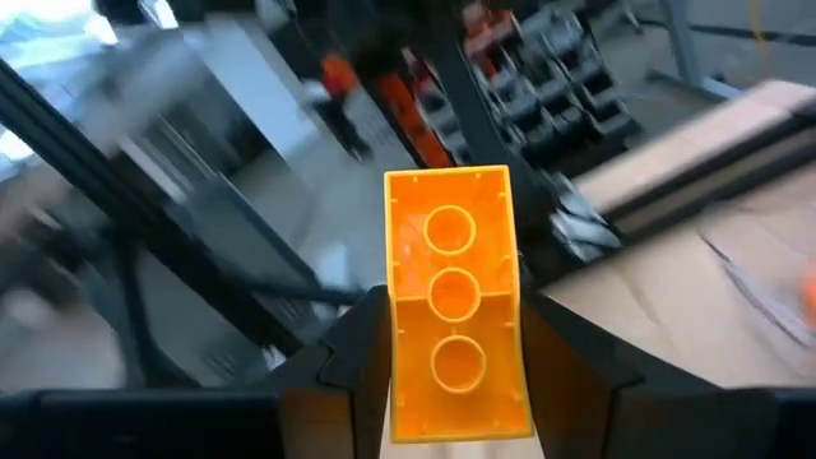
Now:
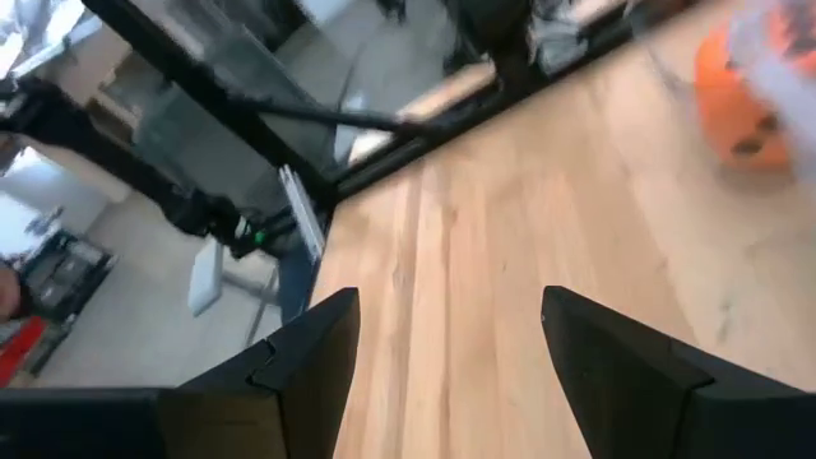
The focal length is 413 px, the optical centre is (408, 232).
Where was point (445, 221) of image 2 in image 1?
hidden
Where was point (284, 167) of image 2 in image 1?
[274, 349]
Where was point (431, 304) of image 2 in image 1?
out of view
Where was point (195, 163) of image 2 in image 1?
[148, 314]
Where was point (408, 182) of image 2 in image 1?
hidden
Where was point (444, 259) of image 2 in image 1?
out of view
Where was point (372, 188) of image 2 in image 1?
hidden
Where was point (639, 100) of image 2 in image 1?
[699, 303]
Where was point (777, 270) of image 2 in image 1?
out of view
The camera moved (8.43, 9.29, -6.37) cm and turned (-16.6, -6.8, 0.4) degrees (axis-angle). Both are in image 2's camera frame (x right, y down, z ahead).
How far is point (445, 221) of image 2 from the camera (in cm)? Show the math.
Match in image 1: hidden, so can't triangulate
Depth ≈ 50.2 cm
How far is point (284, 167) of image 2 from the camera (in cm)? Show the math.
Match in image 1: (274, 349)
Lens distortion: small
Without the rotation = (274, 349) rotated by (16.6, 6.8, -0.4) degrees = (331, 225)
Shift in y = 225 − 167 = 58 px
Pixels from centre = 225 − 232 = -7 px
Depth = (focal length × move down − pixels from centre × move ahead) / shift = (413 × 9.29 − (-7) × (-6.37)) / 58 = (3836.77 − 44.59) / 58 = 3792.18 / 58 = 65.4 cm
